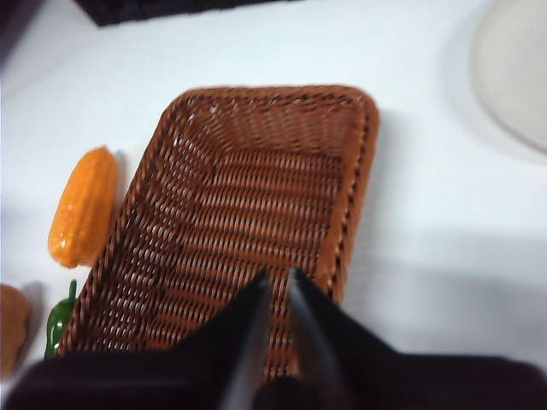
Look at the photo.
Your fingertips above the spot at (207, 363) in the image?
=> Yep.
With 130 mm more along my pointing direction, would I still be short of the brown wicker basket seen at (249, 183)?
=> yep
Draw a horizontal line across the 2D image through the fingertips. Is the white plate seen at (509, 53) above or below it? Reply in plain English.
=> The white plate seen at (509, 53) appears above the fingertips in the 2D image.
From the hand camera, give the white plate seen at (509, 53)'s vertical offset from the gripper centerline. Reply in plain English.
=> That's 73 mm up, gripper frame.
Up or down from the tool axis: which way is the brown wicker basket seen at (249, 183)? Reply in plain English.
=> Go down.
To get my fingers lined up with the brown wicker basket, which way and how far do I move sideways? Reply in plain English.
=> Just about 29 mm left.
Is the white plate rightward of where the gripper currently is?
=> yep
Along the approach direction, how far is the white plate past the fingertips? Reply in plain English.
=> Still 250 mm.
